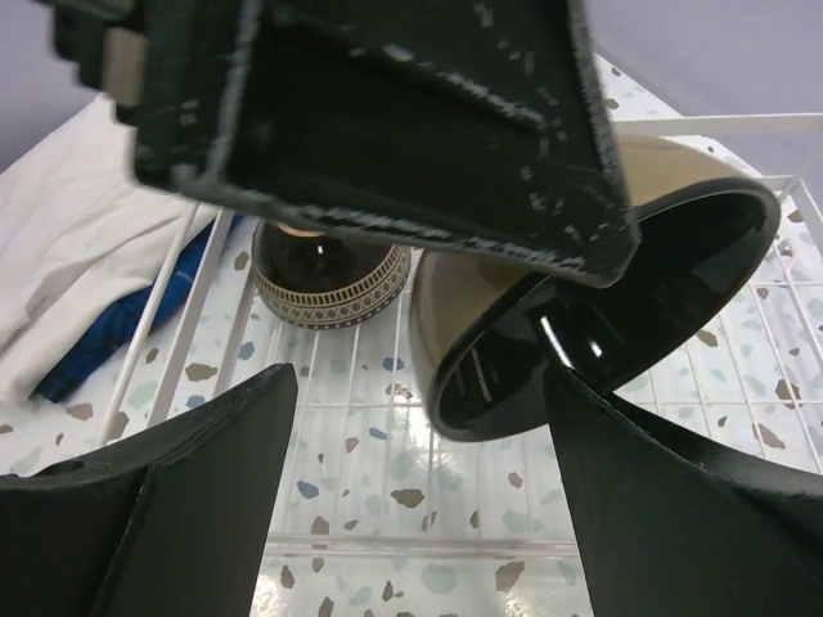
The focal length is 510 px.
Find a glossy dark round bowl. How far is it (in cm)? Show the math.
Position in the image: (318, 282)
Endpoints: (253, 268), (398, 295)
Apparent size = √((398 - 253)² + (295 - 268)²) = 147 px
True size ≈ 9.6 cm
Distance = focal length · true size / apparent size = 510 · 9.6 / 147 = 33.3 cm
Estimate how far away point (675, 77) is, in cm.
53.4
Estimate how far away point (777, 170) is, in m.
0.463
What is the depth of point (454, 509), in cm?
31.2
